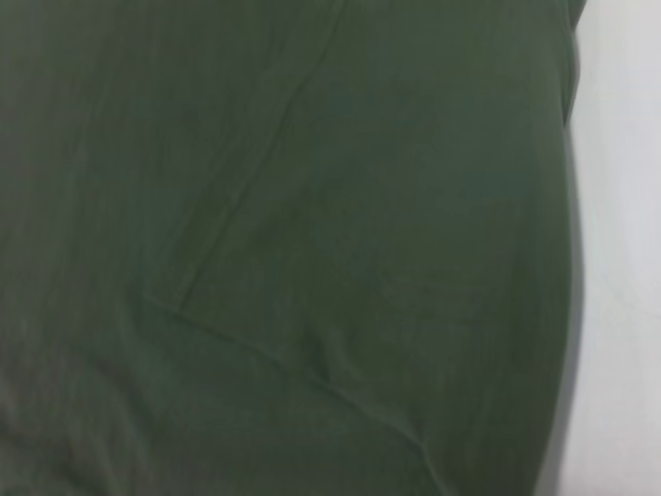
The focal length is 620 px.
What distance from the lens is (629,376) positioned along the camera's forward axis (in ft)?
0.697

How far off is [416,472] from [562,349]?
0.069 meters

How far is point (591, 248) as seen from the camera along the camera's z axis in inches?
8.81

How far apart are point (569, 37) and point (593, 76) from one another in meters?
0.018

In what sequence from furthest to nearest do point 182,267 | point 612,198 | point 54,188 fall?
point 54,188 > point 182,267 > point 612,198

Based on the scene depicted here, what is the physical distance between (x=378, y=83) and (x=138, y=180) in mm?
133

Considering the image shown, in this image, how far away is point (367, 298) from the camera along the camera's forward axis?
0.251 meters

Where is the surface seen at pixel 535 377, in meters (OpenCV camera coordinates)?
(0.071, 0.045, 0.224)

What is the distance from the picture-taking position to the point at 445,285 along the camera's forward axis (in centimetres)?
24.0

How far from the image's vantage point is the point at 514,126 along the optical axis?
243 mm

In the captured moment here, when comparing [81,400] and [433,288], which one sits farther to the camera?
[81,400]

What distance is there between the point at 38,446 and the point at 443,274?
20.9cm

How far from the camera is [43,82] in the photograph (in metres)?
0.367

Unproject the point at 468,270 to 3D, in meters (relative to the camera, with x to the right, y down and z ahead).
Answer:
(0.050, 0.008, 0.238)

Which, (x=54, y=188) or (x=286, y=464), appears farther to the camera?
(x=54, y=188)

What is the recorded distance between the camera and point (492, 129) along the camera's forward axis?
0.811 feet

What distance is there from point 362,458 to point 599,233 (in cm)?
12.0

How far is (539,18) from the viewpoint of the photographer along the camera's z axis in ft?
0.793

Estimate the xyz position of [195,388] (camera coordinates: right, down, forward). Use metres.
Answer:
(-0.061, 0.060, 0.271)

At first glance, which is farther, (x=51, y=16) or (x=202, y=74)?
(x=51, y=16)

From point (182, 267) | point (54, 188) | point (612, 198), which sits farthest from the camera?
point (54, 188)

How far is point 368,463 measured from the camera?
9.36 inches

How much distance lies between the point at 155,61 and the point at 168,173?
0.219 feet
